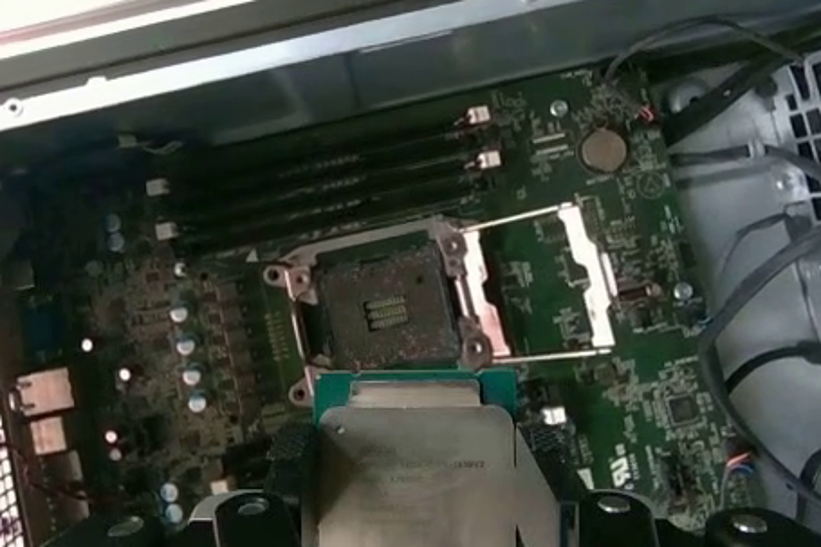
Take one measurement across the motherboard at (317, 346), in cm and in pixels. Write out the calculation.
Real span ≈ 28.2 cm
Edges: (72, 384), (699, 289)
Span in pixels = √((699 − 72)² + (384 − 289)²) = 634 px
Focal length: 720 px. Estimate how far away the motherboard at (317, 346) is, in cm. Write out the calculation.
Depth = focal length × real span ÷ span in pixels = 720 × 28.2 ÷ 634 = 32.0 cm
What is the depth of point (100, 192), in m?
0.335
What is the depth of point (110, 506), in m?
0.314
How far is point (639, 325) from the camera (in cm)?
32.5
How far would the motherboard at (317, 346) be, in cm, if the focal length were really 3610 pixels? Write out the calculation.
Depth = focal length × real span ÷ span in pixels = 3610 × 28.2 ÷ 634 = 160.6 cm
